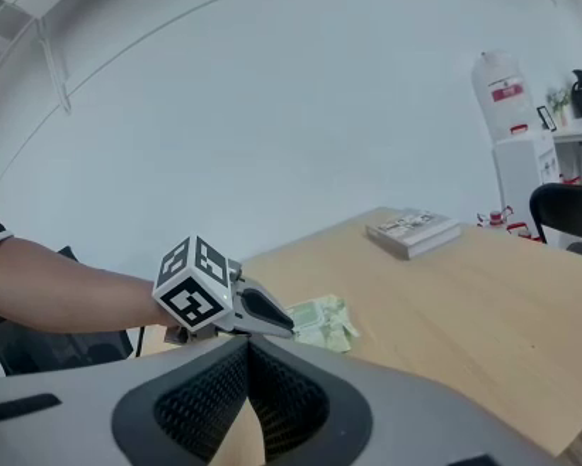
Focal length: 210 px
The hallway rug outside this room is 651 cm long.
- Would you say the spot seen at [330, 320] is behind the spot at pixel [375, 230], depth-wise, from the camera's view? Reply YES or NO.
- NO
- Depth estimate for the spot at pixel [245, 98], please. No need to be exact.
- ~92 cm
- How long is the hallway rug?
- 651 cm.
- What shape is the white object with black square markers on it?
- It is shaped like a cube.
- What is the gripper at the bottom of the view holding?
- Nothing that can be seen.
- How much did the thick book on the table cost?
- The photo can't show what the book cost.
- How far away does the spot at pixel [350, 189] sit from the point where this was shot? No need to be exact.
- ~103 cm
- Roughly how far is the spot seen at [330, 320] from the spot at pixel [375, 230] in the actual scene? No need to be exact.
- ~44 cm
